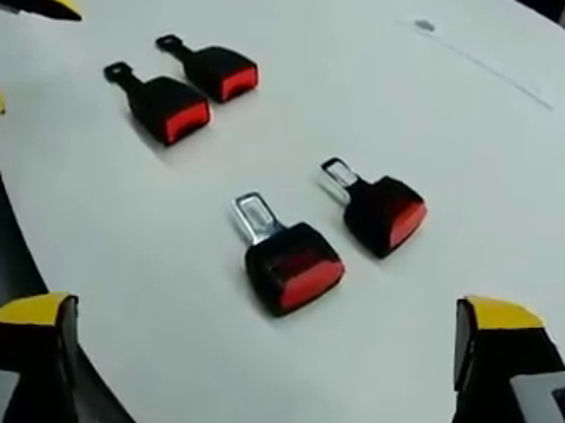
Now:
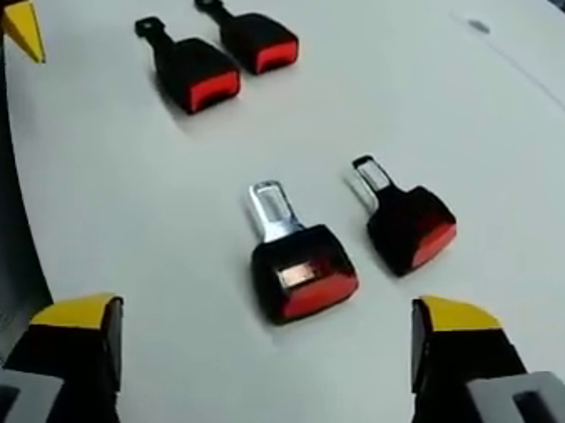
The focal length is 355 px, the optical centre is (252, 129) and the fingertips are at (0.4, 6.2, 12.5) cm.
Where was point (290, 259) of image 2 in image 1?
[279, 258]
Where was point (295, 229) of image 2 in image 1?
[278, 231]
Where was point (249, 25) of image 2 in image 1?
[210, 58]
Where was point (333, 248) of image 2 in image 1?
[317, 242]
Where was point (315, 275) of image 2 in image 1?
[304, 267]
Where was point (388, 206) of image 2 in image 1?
[359, 198]
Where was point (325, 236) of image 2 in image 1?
[307, 232]
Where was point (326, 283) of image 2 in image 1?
[316, 273]
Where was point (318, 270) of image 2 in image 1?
[307, 263]
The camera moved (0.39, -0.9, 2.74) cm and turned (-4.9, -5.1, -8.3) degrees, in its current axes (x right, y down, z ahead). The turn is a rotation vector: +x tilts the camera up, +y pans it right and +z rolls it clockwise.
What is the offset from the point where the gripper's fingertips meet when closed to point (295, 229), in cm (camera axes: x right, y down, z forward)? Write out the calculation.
Same point in image 1: (278, 231)
Lens distortion: small
Corrected for the turn = (278, 231) rotated by (4.9, 5.1, 8.3) degrees = (296, 205)
Parallax in y = 205 - 229 = -24 px
Pixels from centre = 205 - 129 = 76 px
Depth = (focal length * move down - pixels from centre * move ahead) / parallax = (355 * (-0.9) - 76 * 2.74) / (-24) = (-319.5 - 208.24) / (-24) = -527.74 / (-24) = 22.0 cm
Right of the camera: about 2.7 cm
Down from the camera: about 6.4 cm
From the fingertips = (right, down, depth) - fingertips = (2.7, 6.4, 22.0) - (0.4, 6.2, 12.5) = (2.3, 0.2, 9.5) cm
Between the fingers? no
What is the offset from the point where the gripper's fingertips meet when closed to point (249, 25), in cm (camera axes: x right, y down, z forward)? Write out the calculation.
Same point in image 1: (210, 58)
Lens distortion: small
Corrected for the turn = (210, 58) rotated by (4.9, 5.1, 8.3) degrees = (254, 23)
Parallax in x = 254 - 249 = 5 px, too small to triangulate
Estimated depth: about 32.0 cm
Right of the camera: about -0.3 cm
Down from the camera: about -9.6 cm
From the fingertips = (right, down, depth) - fingertips = (-0.3, -9.6, 32.0) - (0.4, 6.2, 12.5) = (-0.7, -15.8, 19.5) cm
Between the fingers? no
